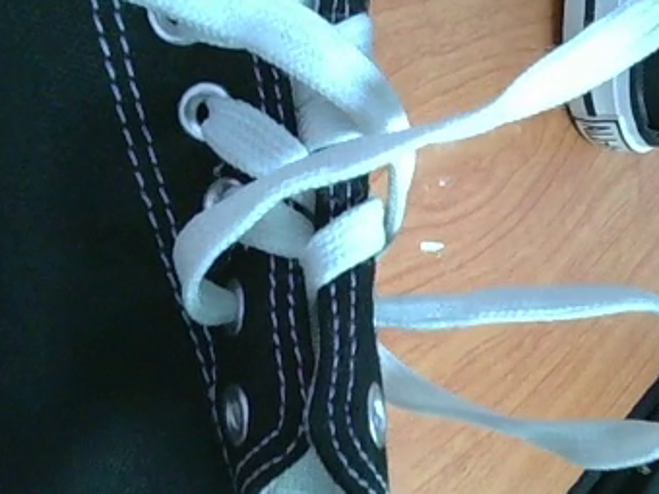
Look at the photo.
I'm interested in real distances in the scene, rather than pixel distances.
range the spot at pixel (522, 10) to the spot at pixel (588, 171) ... 7 cm
dist the spot at pixel (603, 154) to the spot at pixel (652, 66) ... 5 cm
closer: the spot at pixel (522, 10) or the spot at pixel (285, 401) ... The spot at pixel (285, 401)
the spot at pixel (603, 154) distance from viewpoint ... 29 cm
